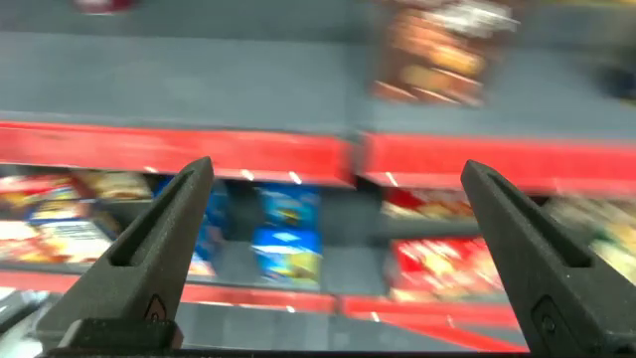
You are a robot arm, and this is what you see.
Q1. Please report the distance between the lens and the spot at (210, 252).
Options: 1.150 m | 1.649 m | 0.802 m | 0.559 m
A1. 0.559 m

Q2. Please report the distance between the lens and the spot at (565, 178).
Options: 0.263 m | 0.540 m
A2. 0.263 m

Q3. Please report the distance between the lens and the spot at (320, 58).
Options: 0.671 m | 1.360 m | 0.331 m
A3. 0.331 m

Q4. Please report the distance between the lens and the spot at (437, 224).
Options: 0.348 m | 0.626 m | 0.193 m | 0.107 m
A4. 0.626 m

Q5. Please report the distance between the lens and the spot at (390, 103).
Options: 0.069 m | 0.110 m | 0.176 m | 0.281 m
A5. 0.281 m

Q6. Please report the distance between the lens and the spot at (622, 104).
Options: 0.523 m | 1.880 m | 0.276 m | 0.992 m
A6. 0.276 m

